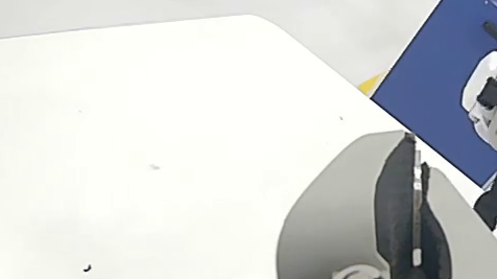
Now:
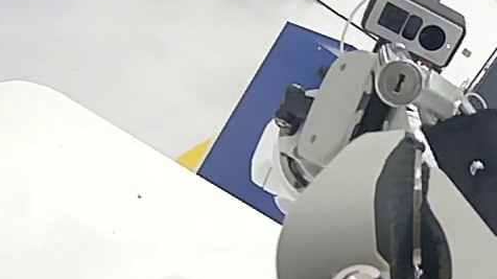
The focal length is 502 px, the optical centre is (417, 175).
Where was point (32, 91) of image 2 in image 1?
[258, 24]
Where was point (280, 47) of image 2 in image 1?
[448, 0]
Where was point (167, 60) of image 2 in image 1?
[330, 5]
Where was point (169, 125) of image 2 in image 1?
[330, 66]
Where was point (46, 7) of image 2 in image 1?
out of view
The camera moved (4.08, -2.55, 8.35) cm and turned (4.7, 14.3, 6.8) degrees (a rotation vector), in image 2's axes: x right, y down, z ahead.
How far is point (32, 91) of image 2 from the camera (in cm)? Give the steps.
Same point in image 1: (258, 24)
Lens distortion: too large to triangulate
Depth by eye ≈ 65.9 cm
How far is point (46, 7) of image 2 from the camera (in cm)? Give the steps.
Same point in image 1: out of view, so can't triangulate
Depth by eye ≈ 247.5 cm
